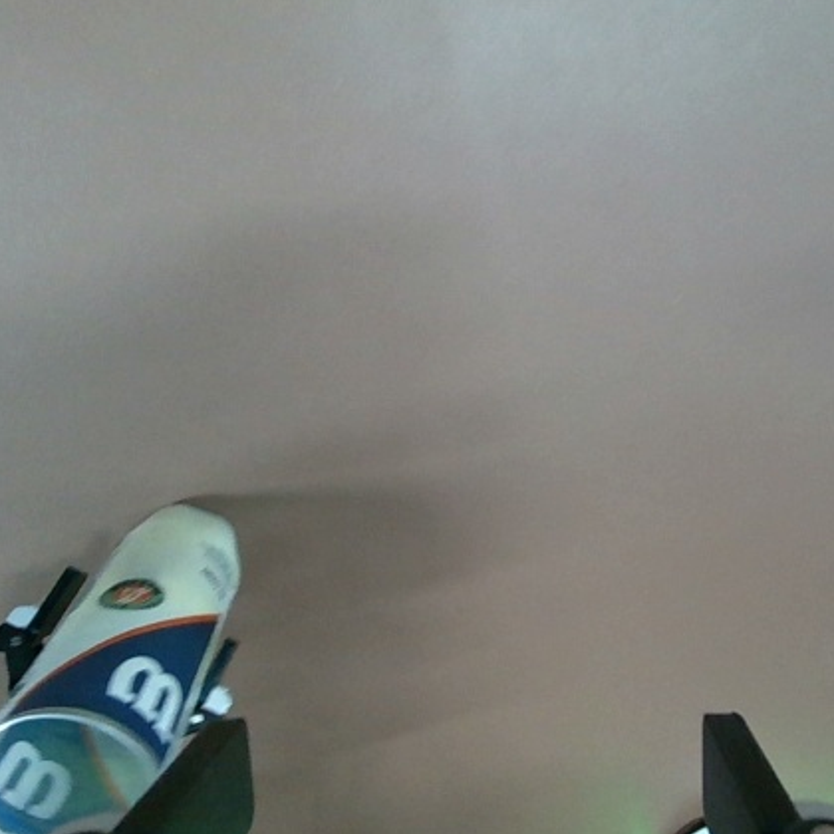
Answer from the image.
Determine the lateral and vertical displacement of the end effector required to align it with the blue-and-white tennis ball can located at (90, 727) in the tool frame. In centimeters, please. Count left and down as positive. [18.9, 9.0]
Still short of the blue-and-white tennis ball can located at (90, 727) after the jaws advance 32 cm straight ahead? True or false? False.
